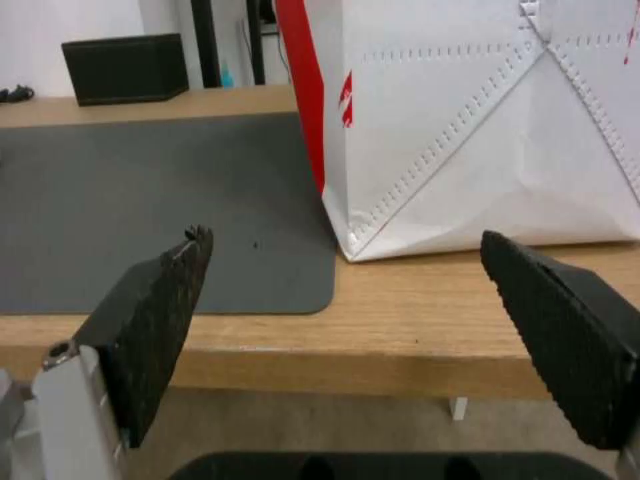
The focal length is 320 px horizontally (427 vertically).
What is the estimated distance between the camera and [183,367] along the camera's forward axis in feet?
0.640

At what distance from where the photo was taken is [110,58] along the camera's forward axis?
662 mm

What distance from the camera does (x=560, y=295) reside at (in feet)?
0.284

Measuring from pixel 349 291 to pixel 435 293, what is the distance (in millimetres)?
56

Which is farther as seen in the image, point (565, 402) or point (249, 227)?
point (249, 227)

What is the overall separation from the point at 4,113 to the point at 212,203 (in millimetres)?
745

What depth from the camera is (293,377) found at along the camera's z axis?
0.631 feet

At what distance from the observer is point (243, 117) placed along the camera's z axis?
549 millimetres

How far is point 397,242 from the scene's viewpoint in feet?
0.719

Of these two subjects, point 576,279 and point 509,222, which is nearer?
point 576,279

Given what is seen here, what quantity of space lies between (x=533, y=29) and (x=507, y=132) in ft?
0.134

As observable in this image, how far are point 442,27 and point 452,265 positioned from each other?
11.8 cm

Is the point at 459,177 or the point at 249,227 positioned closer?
the point at 459,177

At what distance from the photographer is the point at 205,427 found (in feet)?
3.472

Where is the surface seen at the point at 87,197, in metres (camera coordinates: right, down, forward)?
(-0.250, -0.032, 0.338)

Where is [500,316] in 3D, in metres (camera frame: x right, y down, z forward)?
(0.107, 0.035, 0.193)

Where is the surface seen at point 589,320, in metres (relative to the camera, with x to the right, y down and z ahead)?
(0.065, 0.015, 0.078)

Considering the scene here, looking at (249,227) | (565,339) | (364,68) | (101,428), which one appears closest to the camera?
(101,428)

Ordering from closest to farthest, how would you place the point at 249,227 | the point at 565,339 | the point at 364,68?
the point at 565,339 < the point at 364,68 < the point at 249,227

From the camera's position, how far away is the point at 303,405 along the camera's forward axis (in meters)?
1.080

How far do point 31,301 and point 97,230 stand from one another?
0.256 feet

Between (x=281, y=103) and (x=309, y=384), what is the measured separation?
0.492 m

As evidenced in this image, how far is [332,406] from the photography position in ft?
3.528
